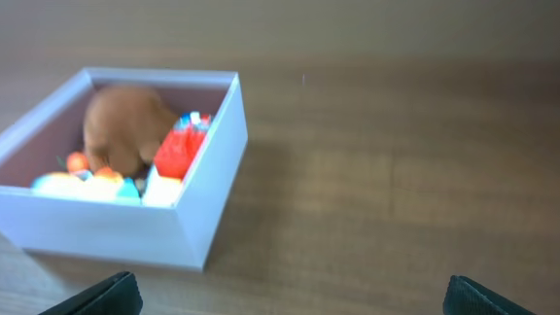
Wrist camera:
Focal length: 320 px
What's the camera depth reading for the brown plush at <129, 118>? 12.6 inches
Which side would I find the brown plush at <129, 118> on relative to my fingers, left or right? Left
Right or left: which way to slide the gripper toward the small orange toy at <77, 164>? Left
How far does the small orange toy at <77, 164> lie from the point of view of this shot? 12.5 inches
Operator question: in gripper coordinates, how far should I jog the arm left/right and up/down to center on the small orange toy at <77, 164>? 8.7 inches to the left / 2.1 inches down
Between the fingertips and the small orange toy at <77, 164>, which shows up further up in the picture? The small orange toy at <77, 164>
